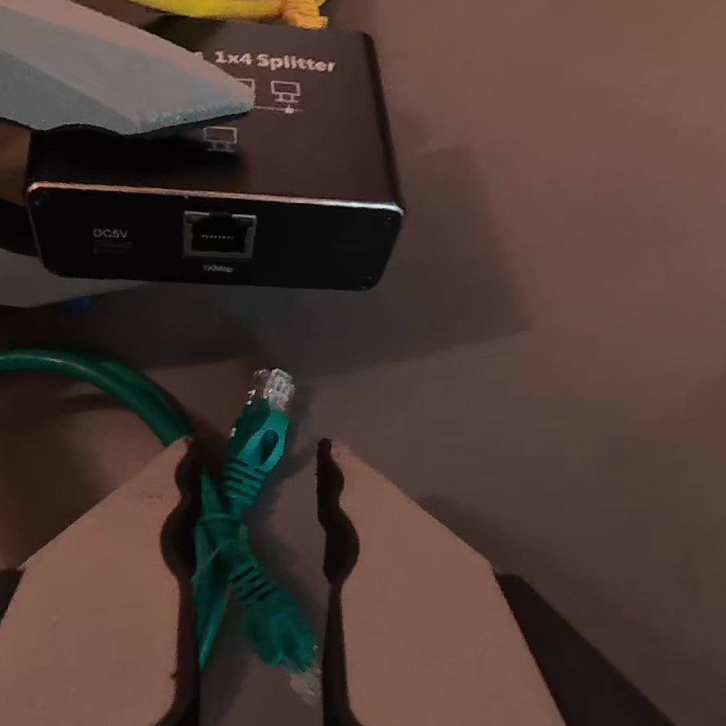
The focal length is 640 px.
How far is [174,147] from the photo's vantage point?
150 millimetres

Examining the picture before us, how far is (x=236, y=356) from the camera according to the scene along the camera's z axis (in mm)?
202

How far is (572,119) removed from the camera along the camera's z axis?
0.223 meters

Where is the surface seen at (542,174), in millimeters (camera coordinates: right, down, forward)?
(49, -51, 216)

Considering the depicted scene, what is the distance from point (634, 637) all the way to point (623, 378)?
0.223 feet

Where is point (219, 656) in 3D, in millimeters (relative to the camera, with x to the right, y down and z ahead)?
(-41, 83, 163)

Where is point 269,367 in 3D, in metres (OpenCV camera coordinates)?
(-0.030, 0.003, 0.197)

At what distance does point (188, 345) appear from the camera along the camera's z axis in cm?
20.6

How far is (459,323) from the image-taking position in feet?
0.654

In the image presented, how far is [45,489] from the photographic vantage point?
18.9cm

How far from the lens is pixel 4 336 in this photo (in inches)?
8.45

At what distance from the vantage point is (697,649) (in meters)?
0.157

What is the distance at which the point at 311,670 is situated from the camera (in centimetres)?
15.8
